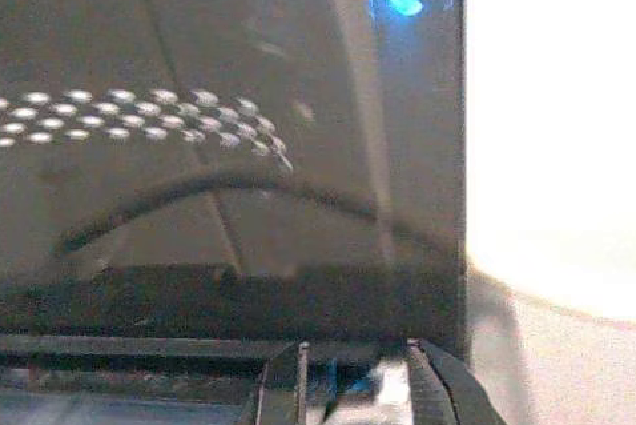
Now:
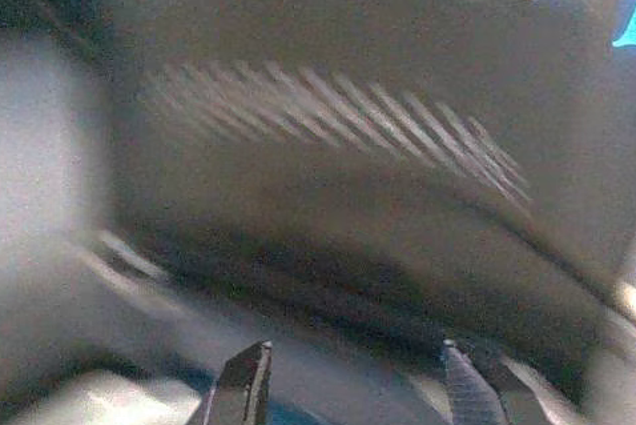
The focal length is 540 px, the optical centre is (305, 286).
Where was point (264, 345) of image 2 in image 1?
on the gripper
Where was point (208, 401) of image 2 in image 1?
on the gripper
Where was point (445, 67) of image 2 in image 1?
out of view
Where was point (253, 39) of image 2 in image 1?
out of view
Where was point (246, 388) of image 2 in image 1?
on the gripper
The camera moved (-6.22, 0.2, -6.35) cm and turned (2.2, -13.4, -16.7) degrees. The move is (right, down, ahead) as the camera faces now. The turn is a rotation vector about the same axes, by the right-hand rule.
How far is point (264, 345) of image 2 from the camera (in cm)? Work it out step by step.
Same point in image 1: it moves with the camera, so can't triangulate
Depth ~ 10.5 cm
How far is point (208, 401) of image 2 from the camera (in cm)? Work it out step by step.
Same point in image 1: it moves with the camera, so can't triangulate
Depth ~ 8.7 cm
